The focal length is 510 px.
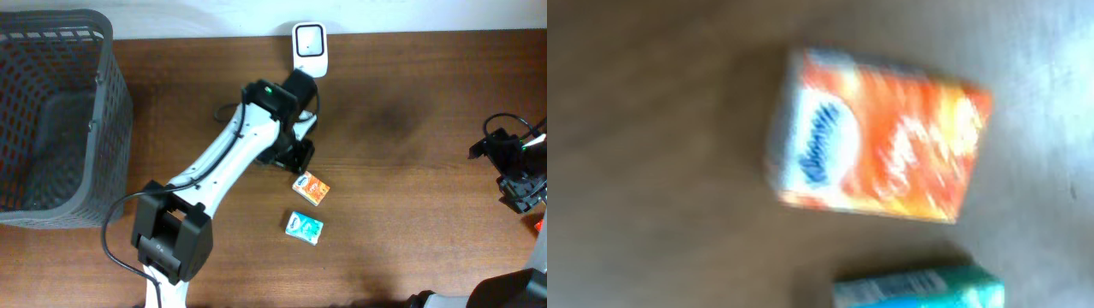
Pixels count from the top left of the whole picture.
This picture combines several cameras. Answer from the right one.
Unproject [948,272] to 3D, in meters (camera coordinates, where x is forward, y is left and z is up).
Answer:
(0.240, -0.061, -0.056)

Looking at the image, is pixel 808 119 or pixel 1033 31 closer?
pixel 808 119

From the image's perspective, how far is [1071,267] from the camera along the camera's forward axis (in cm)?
26.6

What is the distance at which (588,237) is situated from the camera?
0.20 metres

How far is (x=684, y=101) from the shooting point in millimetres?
192

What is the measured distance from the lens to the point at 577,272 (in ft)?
0.67

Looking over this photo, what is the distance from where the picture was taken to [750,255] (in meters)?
0.22

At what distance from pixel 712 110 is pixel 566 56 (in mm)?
54

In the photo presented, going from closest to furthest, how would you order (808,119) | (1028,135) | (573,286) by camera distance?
(808,119)
(573,286)
(1028,135)

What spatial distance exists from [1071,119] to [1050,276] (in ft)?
0.28

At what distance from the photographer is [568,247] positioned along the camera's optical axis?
199 mm

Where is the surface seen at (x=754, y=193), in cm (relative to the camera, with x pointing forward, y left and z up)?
(21.0, 2.7, -1.7)

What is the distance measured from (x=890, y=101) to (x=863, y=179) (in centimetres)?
3.0

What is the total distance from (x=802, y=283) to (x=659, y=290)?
6.3cm

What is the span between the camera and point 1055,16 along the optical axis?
217mm

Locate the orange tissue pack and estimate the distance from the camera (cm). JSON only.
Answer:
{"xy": [879, 134], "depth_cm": 18.4}

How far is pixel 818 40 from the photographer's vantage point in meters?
0.20

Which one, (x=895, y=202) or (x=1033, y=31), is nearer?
(x=895, y=202)
